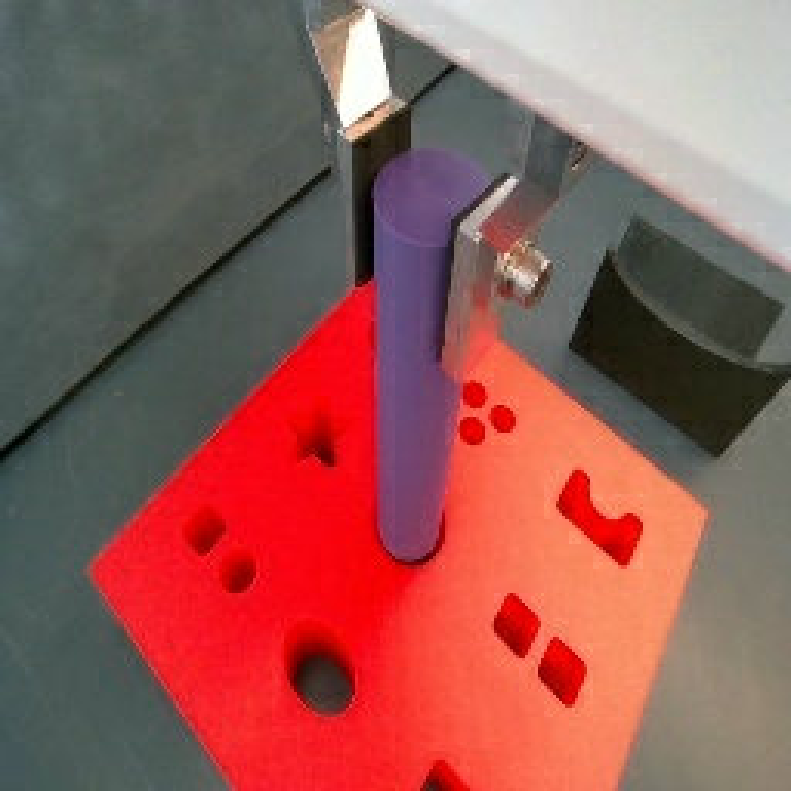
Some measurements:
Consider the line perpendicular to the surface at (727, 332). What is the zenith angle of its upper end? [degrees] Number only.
54
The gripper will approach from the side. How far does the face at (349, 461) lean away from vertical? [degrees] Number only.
89
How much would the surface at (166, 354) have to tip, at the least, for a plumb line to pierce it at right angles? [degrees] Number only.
0
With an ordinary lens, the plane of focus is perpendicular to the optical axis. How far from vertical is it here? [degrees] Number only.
54
